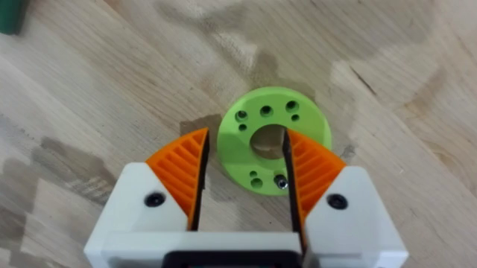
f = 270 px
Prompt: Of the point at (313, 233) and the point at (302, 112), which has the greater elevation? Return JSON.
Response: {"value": "point at (313, 233)"}

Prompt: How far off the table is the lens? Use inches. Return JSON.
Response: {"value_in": 8.5}

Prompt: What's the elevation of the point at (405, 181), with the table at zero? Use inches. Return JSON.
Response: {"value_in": 0.0}

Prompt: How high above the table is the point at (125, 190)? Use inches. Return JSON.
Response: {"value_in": 5.3}

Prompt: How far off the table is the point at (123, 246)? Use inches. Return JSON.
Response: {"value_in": 6.1}

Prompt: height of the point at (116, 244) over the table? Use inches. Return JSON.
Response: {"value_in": 6.1}

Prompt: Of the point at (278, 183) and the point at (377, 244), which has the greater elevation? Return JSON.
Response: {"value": "point at (377, 244)"}

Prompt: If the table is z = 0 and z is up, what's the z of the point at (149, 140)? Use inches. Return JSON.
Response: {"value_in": 0.0}

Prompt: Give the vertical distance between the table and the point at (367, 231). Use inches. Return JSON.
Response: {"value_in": 5.7}

